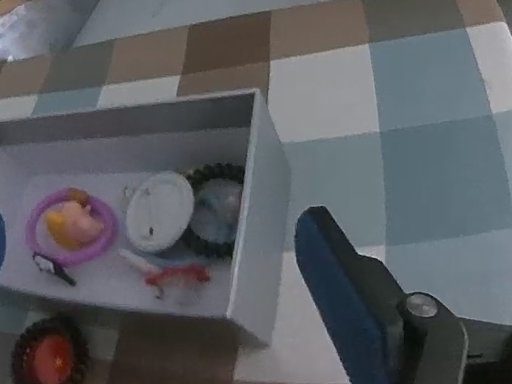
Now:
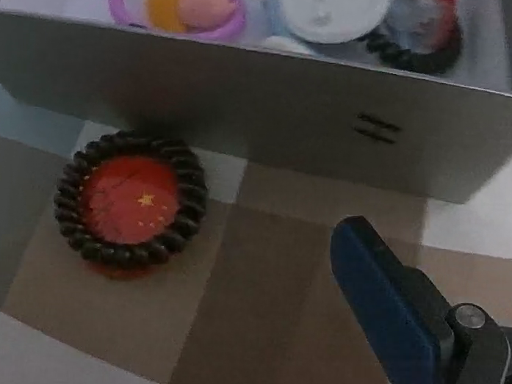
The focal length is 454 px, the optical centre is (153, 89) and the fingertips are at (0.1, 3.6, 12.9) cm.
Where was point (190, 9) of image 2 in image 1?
[74, 235]
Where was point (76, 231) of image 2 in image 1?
[22, 382]
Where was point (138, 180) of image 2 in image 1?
[54, 348]
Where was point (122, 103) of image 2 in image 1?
[43, 302]
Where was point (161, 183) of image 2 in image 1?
[66, 350]
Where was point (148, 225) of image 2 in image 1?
[60, 376]
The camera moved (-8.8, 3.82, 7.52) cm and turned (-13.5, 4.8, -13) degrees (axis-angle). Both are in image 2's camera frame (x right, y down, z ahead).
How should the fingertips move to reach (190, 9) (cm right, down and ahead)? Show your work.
In image 1: (74, 235)
Lens distortion: small
Without the rotation = (74, 235) rotated by (13.5, -4.8, 13) degrees = (20, 101)
Shift in x = 20 − 190 = -170 px
Pixels from centre = 20 − 153 = -133 px
Depth = (focal length × move right − pixels from centre × move ahead) ÷ shift = (454 × (-8.8) − (-133) × 7.52) ÷ (-170) = (-3995.2 − (-1000.16)) ÷ (-170) = -2995.04 ÷ (-170) = 17.6 cm
Right of the camera = (x − centre x) × depth ÷ focal length = (190 − 153) × 17.6 ÷ 454 = 1.4 cm
Down from the camera = (y − centre y) × depth ÷ focal length = (9 − 89) × 17.6 ÷ 454 = -3.1 cm
From the fingertips = (right, down, depth) − fingertips = (1.4, -3.1, 17.6) − (0.1, 3.6, 12.9) = (1.3, -6.7, 4.7) cm
Between the fingers? no
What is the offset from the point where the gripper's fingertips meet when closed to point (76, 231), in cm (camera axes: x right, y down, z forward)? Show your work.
In image 1: (22, 382)
Lens distortion: too large to triangulate
Estimated depth ≈ 13.7 cm
Right of the camera ≈ -2.4 cm
Down from the camera ≈ 4.5 cm
From the fingertips = (right, down, depth) − fingertips = (-2.4, 4.5, 13.7) − (0.1, 3.6, 12.9) = (-2.5, 0.9, 0.8) cm
Between the fingers? maybe
